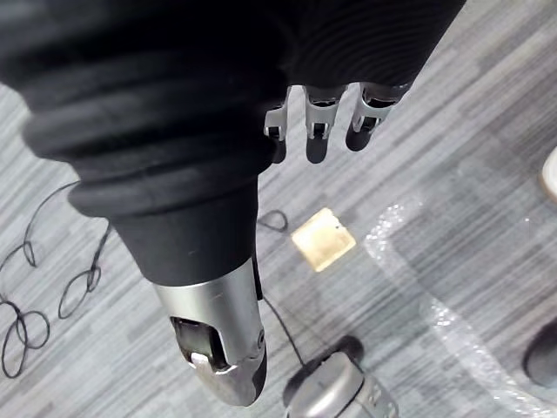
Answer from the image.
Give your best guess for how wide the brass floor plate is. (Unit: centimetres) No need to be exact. 11 centimetres
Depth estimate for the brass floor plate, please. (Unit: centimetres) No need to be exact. 61 centimetres
